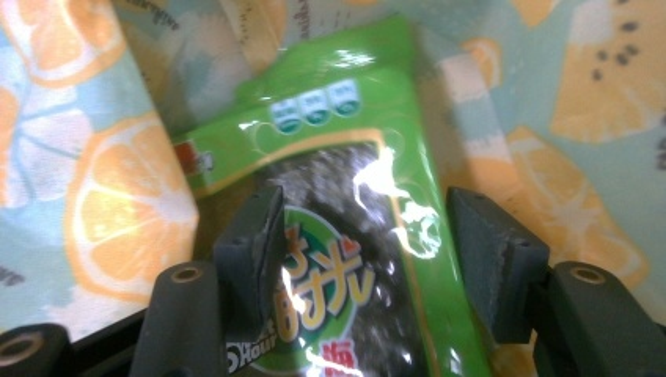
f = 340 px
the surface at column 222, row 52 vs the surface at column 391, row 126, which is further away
surface at column 222, row 52
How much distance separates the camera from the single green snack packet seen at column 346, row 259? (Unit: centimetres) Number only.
10.6
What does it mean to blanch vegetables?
Boil briefly, then cool in ice water.
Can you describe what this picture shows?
A black two-jawed gripper is positioned around a shiny green and dark packet lying on fabric printed with fruit slices.
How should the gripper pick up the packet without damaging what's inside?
Grip it gently by its sides and lift slowly, since squeezing hard could crush the contents.
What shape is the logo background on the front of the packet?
It looks round, like a circle.
